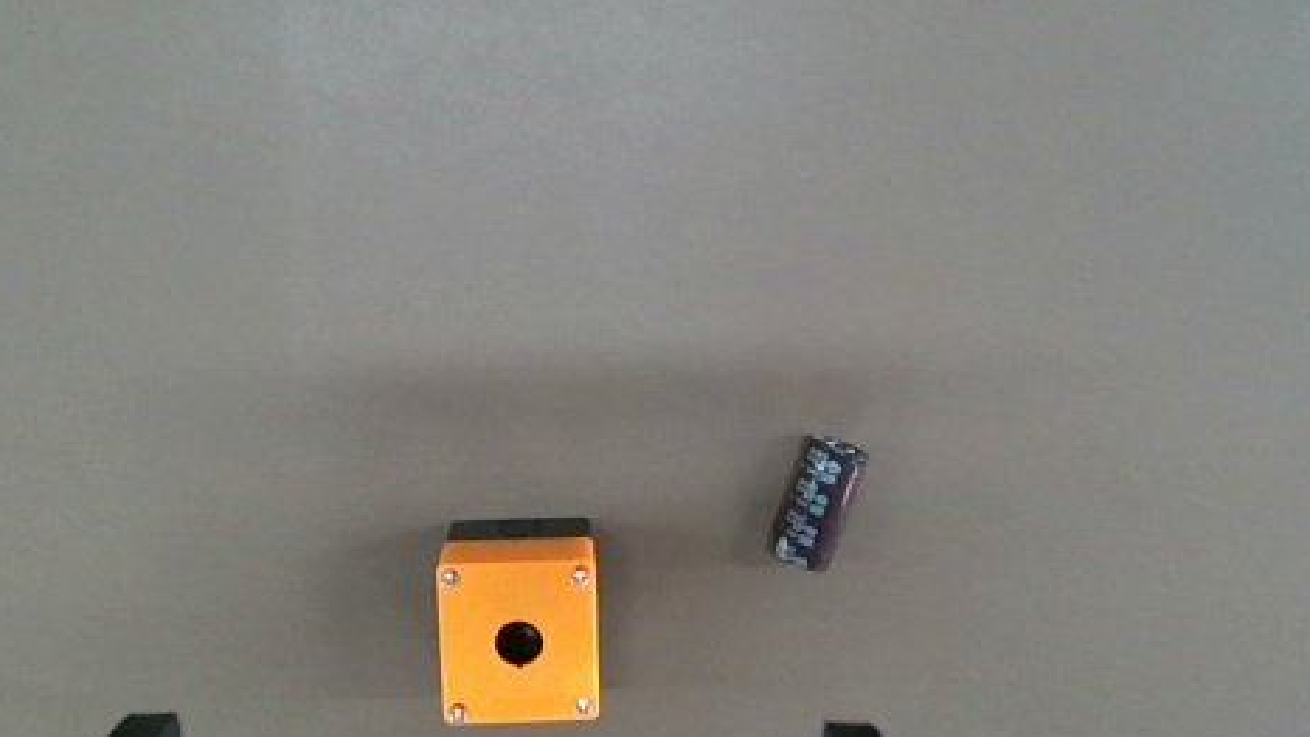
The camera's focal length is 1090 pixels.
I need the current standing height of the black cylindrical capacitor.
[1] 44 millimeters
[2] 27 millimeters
2
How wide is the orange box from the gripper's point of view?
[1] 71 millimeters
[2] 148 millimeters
1
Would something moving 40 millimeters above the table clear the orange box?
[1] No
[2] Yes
1
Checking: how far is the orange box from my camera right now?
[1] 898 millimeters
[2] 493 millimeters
2
